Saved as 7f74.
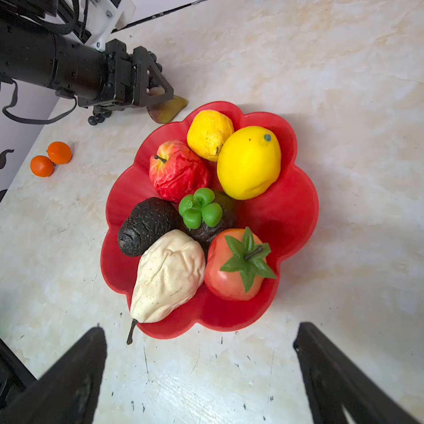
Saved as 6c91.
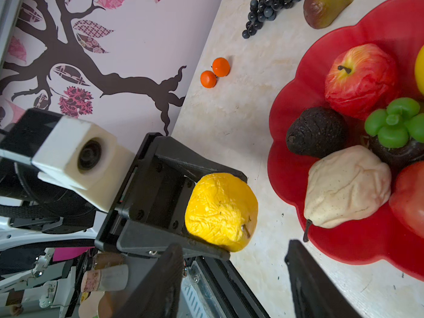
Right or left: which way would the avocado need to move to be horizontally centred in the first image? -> right
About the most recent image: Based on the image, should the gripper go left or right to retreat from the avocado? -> left
